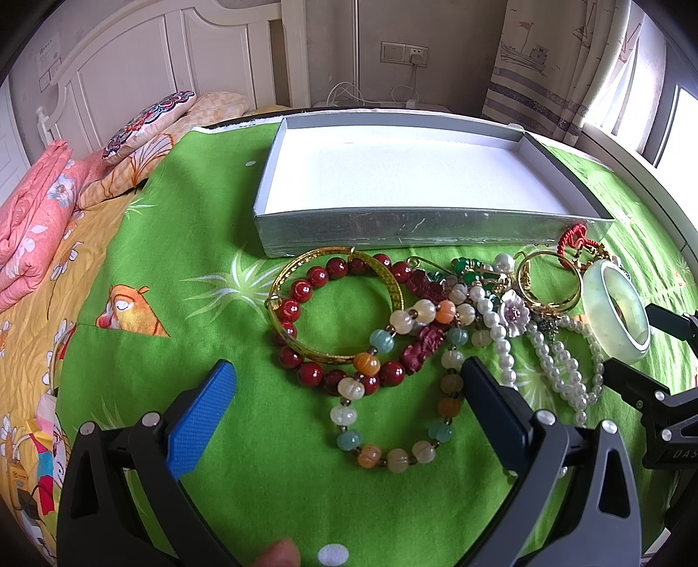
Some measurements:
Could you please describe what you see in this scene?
Several beaded bracelets, strings of white beads and bangles are gathered in front of an open, shallow box with a white inside. Black gripper jaws reach in from the lower edge of the view. Behind them are a white headboard, pillows, pink folded bedding and a curtained window.
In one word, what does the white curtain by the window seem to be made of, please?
Fabric
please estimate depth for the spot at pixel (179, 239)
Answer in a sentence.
It's roughly 16.6 centimeters from the lens.
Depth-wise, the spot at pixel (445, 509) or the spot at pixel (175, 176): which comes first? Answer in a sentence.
Pretty sure it's the spot at pixel (445, 509).
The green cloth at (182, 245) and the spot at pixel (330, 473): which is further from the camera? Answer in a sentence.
My answer is the green cloth at (182, 245).
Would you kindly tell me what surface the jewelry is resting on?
A bright green patterned cloth
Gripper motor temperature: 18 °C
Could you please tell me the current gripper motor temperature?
The gripper motor temperature is 18 °C.
